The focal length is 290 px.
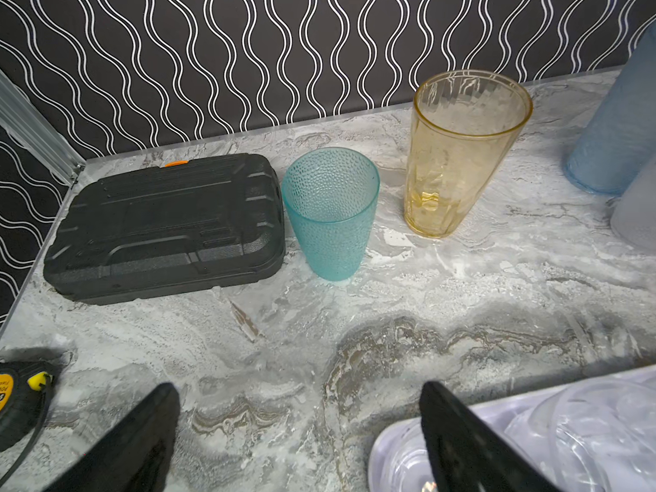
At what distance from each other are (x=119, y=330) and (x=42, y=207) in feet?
1.04

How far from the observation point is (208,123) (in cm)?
47.9

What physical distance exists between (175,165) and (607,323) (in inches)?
17.94

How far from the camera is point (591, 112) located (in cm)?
42.2

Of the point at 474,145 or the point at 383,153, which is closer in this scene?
the point at 474,145

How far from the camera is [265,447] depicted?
24.1 centimetres

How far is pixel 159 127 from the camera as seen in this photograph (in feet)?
1.54

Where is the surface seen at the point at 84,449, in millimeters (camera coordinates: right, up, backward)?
(-217, -169, -244)

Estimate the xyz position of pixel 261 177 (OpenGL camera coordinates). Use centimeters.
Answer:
(-7.4, 7.1, -31.1)

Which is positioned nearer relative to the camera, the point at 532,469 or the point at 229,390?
the point at 532,469

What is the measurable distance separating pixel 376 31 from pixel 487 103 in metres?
0.24

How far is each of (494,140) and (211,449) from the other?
1.033 ft

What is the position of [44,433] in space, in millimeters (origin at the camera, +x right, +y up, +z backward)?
(-262, -163, -250)

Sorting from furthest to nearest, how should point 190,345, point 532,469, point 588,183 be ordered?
point 588,183 > point 190,345 > point 532,469

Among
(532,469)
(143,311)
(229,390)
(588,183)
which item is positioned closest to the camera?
(532,469)

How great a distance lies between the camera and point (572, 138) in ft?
1.31

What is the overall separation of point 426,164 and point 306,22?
0.29 meters

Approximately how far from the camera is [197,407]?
0.26 metres

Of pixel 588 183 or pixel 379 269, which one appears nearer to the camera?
pixel 379 269

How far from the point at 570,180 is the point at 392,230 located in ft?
0.70

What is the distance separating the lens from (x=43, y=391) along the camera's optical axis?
0.26m

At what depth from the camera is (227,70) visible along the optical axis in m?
0.42

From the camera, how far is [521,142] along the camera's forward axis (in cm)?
40.4
